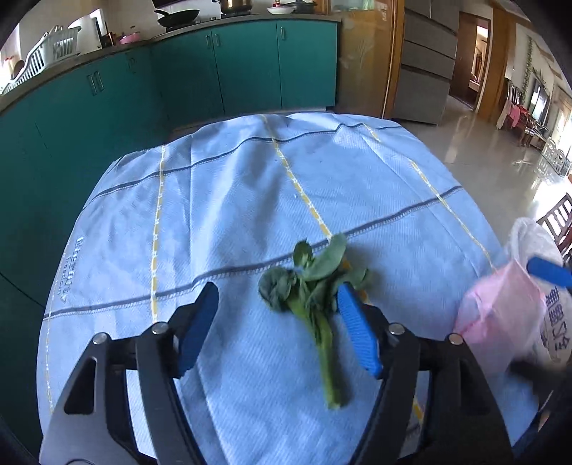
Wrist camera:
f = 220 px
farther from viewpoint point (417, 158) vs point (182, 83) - point (182, 83)
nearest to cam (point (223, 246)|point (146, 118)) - point (223, 246)
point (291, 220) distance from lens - 19.2 centimetres
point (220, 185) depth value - 21.7 centimetres
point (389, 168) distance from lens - 23.5 centimetres
